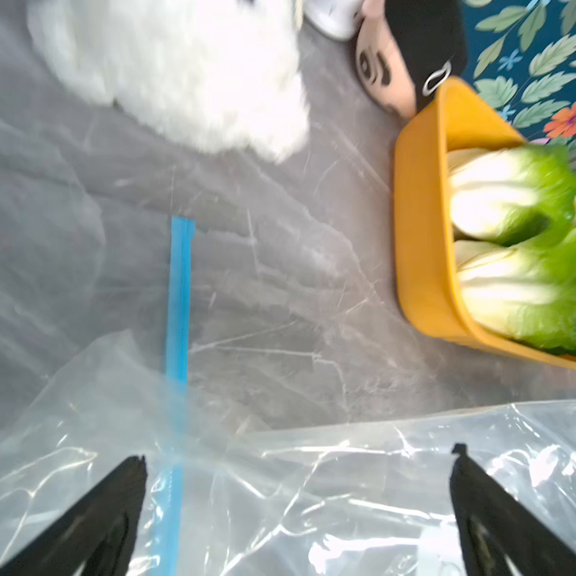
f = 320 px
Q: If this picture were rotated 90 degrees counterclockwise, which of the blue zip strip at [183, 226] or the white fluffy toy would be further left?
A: The white fluffy toy
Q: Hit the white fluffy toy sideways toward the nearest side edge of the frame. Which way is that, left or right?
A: Left
